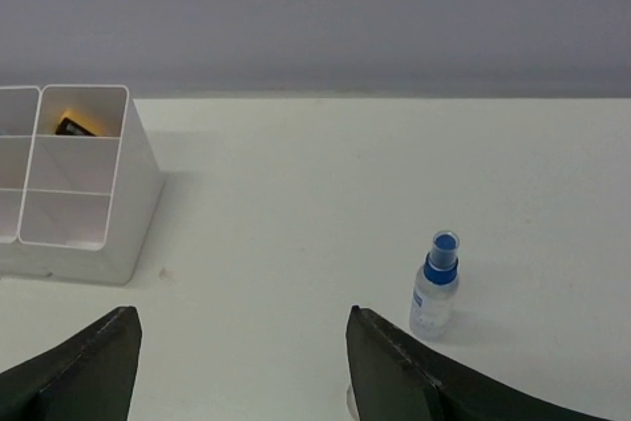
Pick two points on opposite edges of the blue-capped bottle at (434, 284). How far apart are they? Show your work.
True span ≈ 2.8 cm
Opposite edges: (416, 280), (456, 290)
Span in the image = √((456 - 416)² + (290 - 280)²) = 41 px
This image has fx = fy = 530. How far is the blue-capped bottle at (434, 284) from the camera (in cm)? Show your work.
Distance = focal length · true span / span in the image = 530 · 2.8 / 41 = 36.2 cm
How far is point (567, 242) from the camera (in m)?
0.469
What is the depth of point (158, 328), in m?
0.505
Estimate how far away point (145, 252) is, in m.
0.557
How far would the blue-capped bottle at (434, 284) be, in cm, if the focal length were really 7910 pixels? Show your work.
Distance = focal length · true span / span in the image = 7910 · 2.8 / 41 = 540.2 cm
